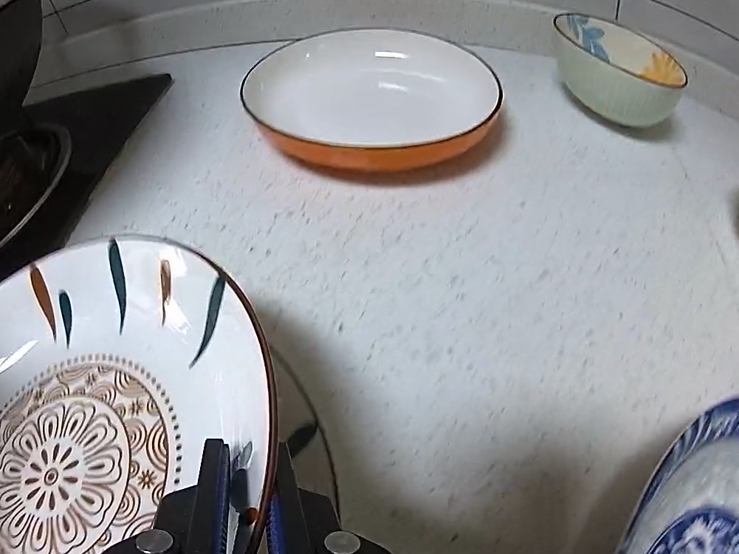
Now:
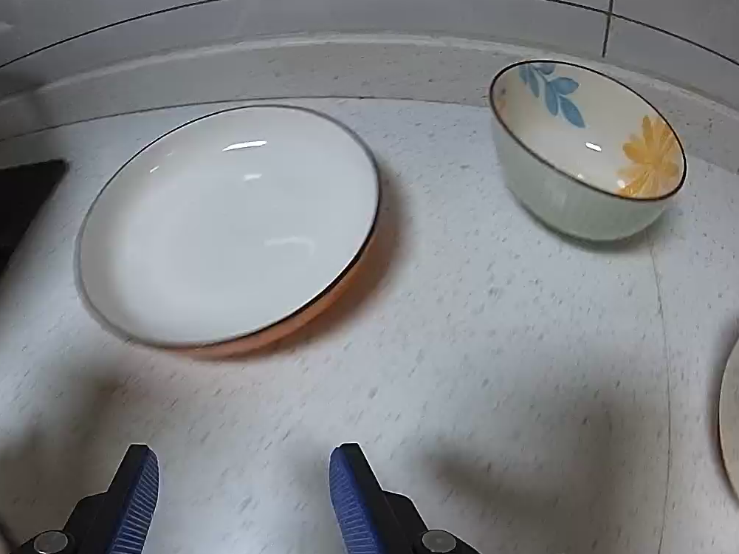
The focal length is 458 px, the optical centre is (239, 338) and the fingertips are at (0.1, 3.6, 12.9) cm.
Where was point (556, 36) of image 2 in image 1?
[582, 4]
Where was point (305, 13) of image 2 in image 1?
out of view
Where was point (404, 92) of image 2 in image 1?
[474, 38]
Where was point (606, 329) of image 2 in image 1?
[655, 180]
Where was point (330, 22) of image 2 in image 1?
out of view
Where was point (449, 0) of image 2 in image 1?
out of view
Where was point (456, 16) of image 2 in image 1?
out of view
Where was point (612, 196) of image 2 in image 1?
[646, 82]
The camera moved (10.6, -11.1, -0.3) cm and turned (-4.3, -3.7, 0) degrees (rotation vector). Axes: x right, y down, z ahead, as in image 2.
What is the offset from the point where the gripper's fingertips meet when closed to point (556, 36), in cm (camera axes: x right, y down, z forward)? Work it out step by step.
Match in image 1: (582, 4)
Lens distortion: too large to triangulate
Estimated depth ≈ 16.4 cm
Right of the camera ≈ 17.5 cm
Down from the camera ≈ -16.6 cm
From the fingertips = (right, down, depth) - fingertips = (17.5, -16.6, 16.4) - (0.1, 3.6, 12.9) = (17.4, -20.2, 3.5) cm
If I closed now, would that point be between the fingertips? no
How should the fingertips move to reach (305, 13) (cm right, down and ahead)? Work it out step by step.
Match in image 1: out of view, so can't triangulate
Estimated depth ≈ 22.6 cm
Right of the camera ≈ 4.0 cm
Down from the camera ≈ -19.8 cm
From the fingertips = (right, down, depth) - fingertips = (4.0, -19.8, 22.6) - (0.1, 3.6, 12.9) = (3.9, -23.4, 9.7) cm
If I closed now, would that point be between the fingertips? no
